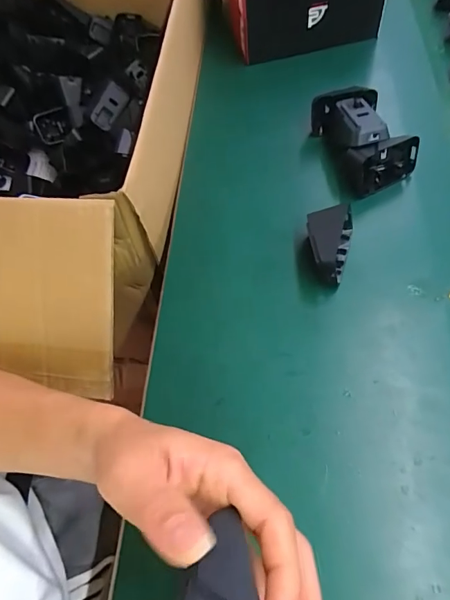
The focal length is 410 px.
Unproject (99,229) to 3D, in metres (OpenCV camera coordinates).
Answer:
(-0.104, -0.058, 0.348)

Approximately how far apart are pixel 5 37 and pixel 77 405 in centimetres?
67.1

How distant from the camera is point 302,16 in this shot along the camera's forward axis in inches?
20.38

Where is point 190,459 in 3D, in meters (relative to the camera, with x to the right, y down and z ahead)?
(-0.017, 0.079, 0.204)

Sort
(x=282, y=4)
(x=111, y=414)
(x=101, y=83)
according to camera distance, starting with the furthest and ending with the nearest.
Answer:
(x=101, y=83) → (x=282, y=4) → (x=111, y=414)

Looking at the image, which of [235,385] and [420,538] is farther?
[235,385]

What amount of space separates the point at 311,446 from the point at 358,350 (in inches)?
3.51

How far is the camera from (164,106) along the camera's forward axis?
446mm

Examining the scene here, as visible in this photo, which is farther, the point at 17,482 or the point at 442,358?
the point at 17,482

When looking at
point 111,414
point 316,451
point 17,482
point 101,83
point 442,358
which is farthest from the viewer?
point 101,83

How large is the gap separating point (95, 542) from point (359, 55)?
0.653m

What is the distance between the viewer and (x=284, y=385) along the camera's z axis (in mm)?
329

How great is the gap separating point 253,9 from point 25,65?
38.6 cm

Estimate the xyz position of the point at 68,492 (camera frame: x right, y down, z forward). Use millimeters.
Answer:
(-145, 180, 388)

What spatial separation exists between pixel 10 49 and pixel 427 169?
2.153 ft

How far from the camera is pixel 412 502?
0.273m

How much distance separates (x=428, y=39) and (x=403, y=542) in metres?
0.610

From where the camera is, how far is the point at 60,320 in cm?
37.6

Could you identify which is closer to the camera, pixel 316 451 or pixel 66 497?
pixel 316 451

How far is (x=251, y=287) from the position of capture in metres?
0.394

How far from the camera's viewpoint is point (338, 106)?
42.9cm

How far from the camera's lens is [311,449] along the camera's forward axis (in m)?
0.295

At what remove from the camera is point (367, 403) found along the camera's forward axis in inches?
12.32
